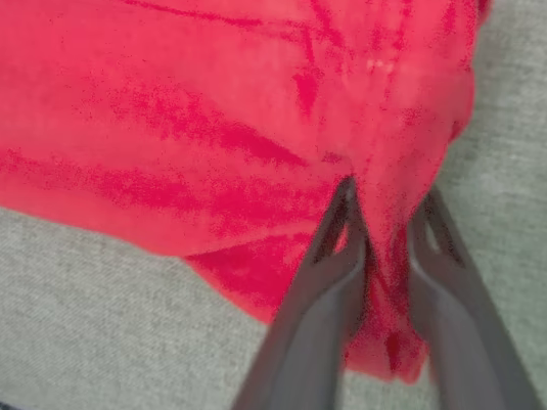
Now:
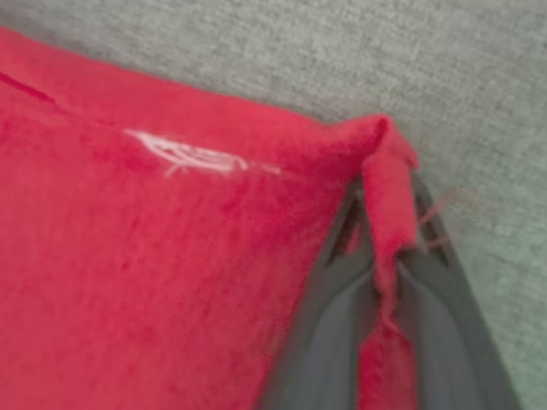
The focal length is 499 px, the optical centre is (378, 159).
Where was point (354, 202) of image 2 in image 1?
moved
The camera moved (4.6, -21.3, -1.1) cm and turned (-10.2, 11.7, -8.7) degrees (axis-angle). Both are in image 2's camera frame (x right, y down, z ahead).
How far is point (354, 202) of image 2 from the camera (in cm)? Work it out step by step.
Same point in image 1: it moved, so can't triangulate
Estimated depth ≈ 9.1 cm
